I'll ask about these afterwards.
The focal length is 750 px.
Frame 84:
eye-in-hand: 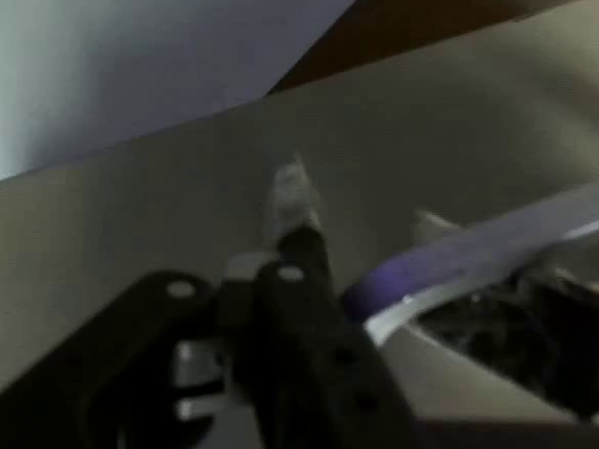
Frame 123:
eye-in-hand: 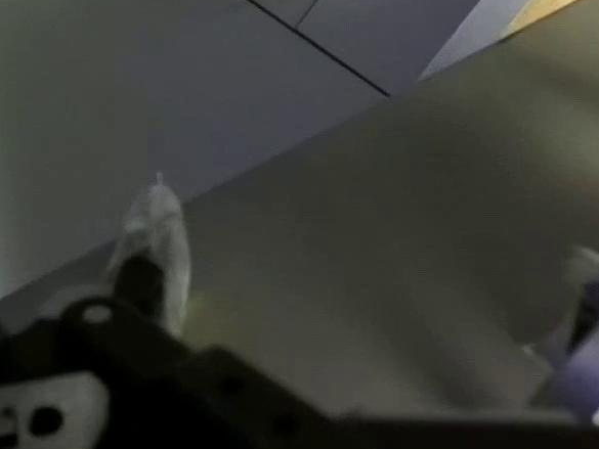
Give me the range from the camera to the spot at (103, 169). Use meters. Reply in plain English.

Depth: 0.637 meters.

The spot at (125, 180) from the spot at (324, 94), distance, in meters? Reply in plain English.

Roughly 0.187 meters.

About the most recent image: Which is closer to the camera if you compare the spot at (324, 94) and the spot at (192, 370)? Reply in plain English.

The spot at (192, 370) is closest.

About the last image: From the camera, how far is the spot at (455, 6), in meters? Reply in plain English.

Roughly 0.518 meters from the viewpoint.

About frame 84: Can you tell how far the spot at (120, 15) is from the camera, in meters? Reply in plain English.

About 0.552 meters from the camera.

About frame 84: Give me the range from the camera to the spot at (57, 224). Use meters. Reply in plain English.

I'd estimate 0.199 meters.

